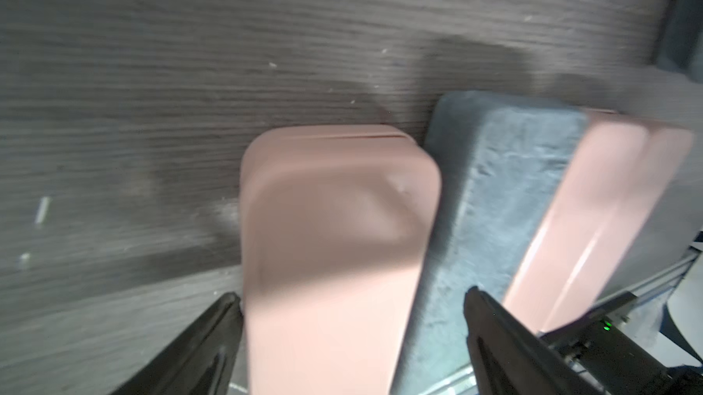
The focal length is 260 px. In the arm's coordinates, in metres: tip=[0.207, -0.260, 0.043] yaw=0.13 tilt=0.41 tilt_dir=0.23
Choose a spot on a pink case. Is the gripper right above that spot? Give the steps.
Pink case: pixel (332, 239)
Spot straight below the gripper: (347, 309)
Offset right in the picture ≈ -0.006 m
Offset up in the picture ≈ 0.035 m
Picture right, in the arm's axes = (cos(yaw), sin(yaw)) = (cos(0.13), sin(0.13)) = (0.992, 0.130)
Picture up, in the arm's axes = (-sin(yaw), cos(yaw)) = (-0.130, 0.992)
Move = offset right × picture right + offset up × picture up = -0.006 × (0.992, 0.130) + 0.035 × (-0.130, 0.992) = (-0.011, 0.034) m
Target = tip + move = (0.207, -0.260) + (-0.011, 0.034) = (0.196, -0.226) m
Length of the move = √((-0.011)² + 0.034²) = 0.036 m
Lined up (within 0.02 m)? 0.036 ≥ 0.02, so no
